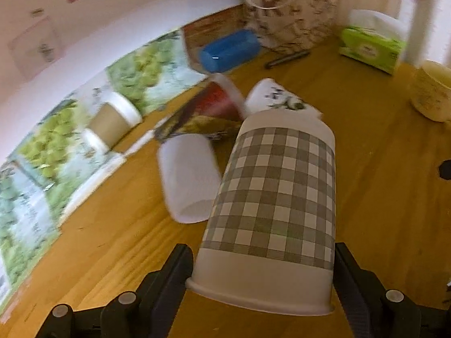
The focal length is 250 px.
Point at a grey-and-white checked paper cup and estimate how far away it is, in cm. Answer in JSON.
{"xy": [265, 255], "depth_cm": 8.0}
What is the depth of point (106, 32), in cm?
26.4
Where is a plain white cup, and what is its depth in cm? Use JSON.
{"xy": [191, 179], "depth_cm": 24.2}
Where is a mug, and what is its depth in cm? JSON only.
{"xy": [438, 97], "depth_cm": 30.4}
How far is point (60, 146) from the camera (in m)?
0.301
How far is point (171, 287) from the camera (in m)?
0.084
